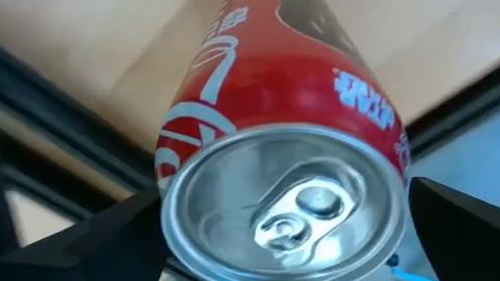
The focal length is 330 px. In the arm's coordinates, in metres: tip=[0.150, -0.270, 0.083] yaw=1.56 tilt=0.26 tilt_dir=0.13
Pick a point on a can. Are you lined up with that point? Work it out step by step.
Can: pixel (284, 153)
Spot straight below the gripper: (291, 190)
Gap right in the image ≈ -0.005 m
Gap up in the image ≈ 0.032 m
Image right, in the arm's axes = (cos(yaw), sin(yaw)) = (cos(1.56), sin(1.56)) = (0.011, 1.000)
Image up, in the arm's axes = (-sin(yaw), cos(yaw)) = (-1.000, 0.011)
Move = gap right · image right + gap up · image up = -0.005 · (0.011, 1.000) + 0.032 · (-1.000, 0.011) = (-0.032, -0.005) m
New position = tip + move = (0.150, -0.270) + (-0.032, -0.005) = (0.118, -0.275) m
Distance to move = √((-0.032)² + (-0.005)²) = 0.032 m
Lined up (within 0.02 m)? 0.032 ≥ 0.02, so no
